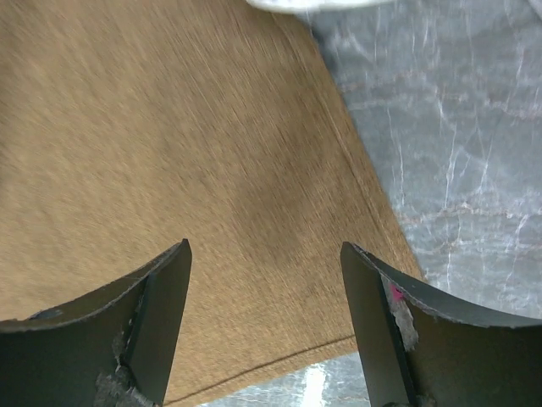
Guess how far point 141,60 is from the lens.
Maybe 0.173 m.
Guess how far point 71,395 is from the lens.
Maybe 0.064 m.
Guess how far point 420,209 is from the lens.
Maybe 0.173 m.
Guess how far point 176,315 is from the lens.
Maybe 0.127 m.
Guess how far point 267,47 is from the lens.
Maybe 0.163 m.
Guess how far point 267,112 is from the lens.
Maybe 0.171 m.
